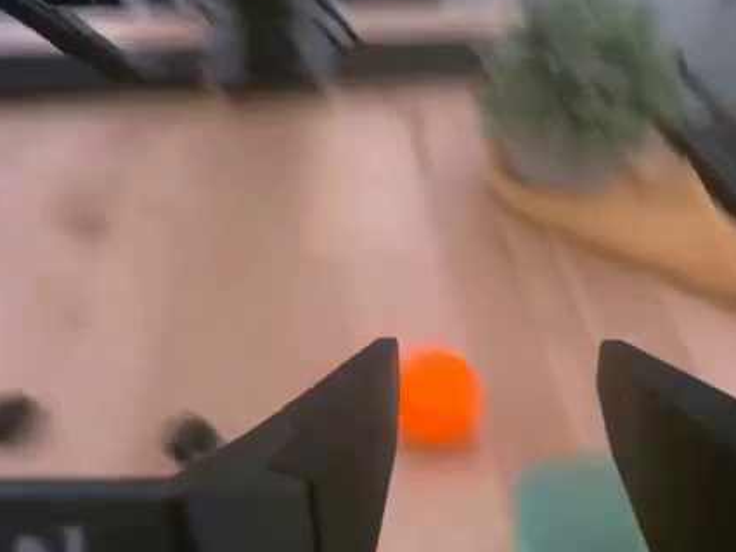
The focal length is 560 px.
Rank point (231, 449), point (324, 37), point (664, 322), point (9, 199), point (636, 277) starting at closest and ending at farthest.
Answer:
point (231, 449), point (664, 322), point (636, 277), point (9, 199), point (324, 37)

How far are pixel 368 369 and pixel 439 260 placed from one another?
0.314m

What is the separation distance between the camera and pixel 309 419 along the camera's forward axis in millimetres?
73

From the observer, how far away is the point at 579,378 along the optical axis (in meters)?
0.326

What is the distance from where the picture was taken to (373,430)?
8.8 centimetres

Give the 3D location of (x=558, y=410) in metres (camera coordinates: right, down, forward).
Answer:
(0.110, 0.078, 0.312)

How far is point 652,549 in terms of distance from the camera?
0.081 meters

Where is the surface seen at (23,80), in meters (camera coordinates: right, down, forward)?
(-0.318, -0.183, 0.562)

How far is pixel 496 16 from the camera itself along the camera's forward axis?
0.667m

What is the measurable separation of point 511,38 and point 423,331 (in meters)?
0.210

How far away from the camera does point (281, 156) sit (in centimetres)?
49.6

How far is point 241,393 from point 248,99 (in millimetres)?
337

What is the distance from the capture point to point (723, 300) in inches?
14.19

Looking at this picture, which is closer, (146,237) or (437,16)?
(146,237)

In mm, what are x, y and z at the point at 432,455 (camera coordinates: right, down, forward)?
(35, 96, 298)

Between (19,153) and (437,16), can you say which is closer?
(19,153)

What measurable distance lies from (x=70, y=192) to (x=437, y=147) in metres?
0.299

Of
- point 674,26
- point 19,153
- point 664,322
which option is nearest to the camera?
point 664,322

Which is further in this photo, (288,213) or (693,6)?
(693,6)

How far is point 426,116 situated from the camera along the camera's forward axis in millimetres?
536

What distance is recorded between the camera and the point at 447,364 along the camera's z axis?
29.4cm

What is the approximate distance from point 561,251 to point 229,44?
37.9cm

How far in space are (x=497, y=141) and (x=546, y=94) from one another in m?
0.095
